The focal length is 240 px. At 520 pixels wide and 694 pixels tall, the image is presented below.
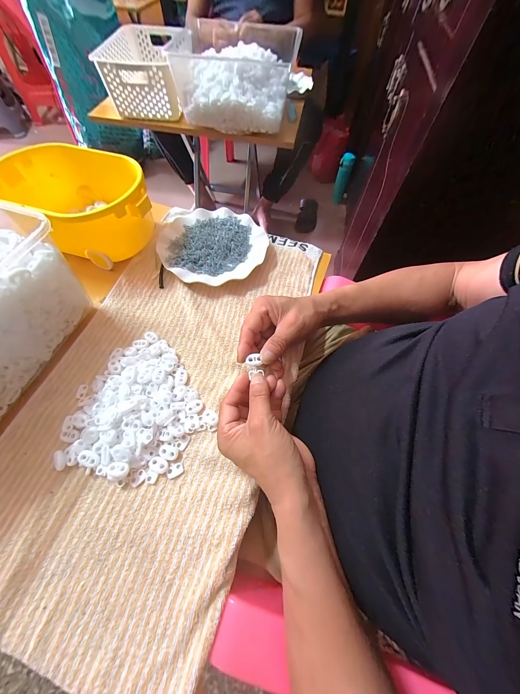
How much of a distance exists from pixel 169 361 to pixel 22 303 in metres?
0.168

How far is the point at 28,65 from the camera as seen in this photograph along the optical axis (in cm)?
153.4

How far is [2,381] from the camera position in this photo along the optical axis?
0.915 feet

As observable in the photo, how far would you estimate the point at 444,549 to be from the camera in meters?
0.154

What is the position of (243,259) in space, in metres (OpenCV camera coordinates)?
(-0.030, -0.154, 0.422)

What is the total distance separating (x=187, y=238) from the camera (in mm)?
432

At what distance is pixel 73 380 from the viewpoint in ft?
1.068

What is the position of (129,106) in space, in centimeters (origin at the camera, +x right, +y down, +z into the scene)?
(-35.4, -65.3, 64.9)

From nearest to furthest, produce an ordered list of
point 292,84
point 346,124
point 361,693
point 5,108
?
point 361,693, point 292,84, point 346,124, point 5,108

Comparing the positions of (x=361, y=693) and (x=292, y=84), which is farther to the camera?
(x=292, y=84)

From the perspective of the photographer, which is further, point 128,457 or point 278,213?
point 278,213

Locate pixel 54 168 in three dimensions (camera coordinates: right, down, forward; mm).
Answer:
(-362, -313, 420)

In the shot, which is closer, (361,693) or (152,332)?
(361,693)

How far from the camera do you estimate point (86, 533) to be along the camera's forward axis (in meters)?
0.250

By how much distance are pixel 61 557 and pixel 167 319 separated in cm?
29.2

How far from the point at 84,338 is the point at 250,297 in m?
0.259

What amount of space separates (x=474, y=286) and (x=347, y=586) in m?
0.367

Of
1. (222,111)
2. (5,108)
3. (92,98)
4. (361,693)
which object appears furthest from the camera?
(5,108)

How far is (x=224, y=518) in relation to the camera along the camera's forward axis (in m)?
0.258

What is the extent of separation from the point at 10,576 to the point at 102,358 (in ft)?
0.772

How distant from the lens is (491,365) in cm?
18.0

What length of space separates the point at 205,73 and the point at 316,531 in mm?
940

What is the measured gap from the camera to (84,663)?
0.688 ft
